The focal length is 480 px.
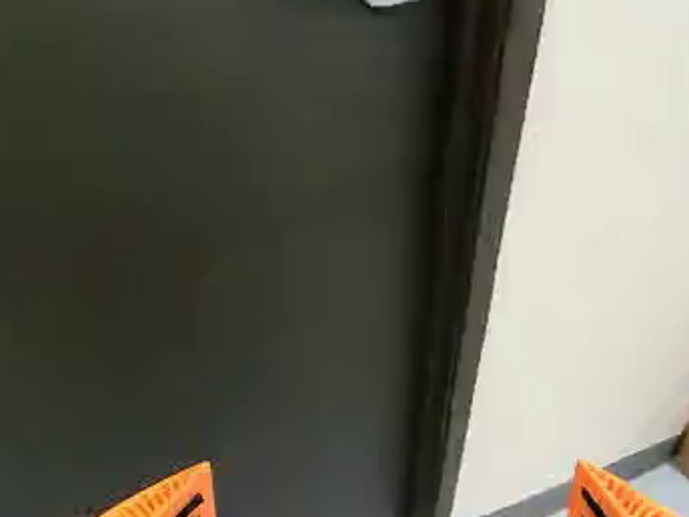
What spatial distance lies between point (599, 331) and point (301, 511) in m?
0.60

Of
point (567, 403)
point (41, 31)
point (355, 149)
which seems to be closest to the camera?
point (41, 31)

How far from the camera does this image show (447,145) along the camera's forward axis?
570mm

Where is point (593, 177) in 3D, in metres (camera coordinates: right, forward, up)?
(0.299, 0.588, 0.095)

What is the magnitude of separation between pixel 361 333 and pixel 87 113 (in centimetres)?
39.0

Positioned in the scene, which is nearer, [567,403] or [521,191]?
[521,191]

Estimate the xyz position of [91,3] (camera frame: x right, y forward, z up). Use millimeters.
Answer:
(-198, 441, 194)

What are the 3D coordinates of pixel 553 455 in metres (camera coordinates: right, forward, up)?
(0.410, 0.856, -0.382)

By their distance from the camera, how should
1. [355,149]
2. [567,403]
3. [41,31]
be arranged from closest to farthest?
[41,31], [355,149], [567,403]

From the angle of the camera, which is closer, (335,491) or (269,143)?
(269,143)

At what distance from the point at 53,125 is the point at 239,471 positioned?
1.652ft

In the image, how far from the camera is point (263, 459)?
0.71 m

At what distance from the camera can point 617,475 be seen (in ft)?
3.16

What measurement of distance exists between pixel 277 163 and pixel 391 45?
0.531ft

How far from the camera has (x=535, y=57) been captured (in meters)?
0.49

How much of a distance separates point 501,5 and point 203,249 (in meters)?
0.37

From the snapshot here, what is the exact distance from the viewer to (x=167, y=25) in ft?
1.52

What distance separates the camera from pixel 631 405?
0.87 meters

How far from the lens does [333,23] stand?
505mm

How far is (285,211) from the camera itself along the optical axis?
0.56m

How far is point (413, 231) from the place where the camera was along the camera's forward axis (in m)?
0.63

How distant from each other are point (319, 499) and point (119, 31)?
711mm
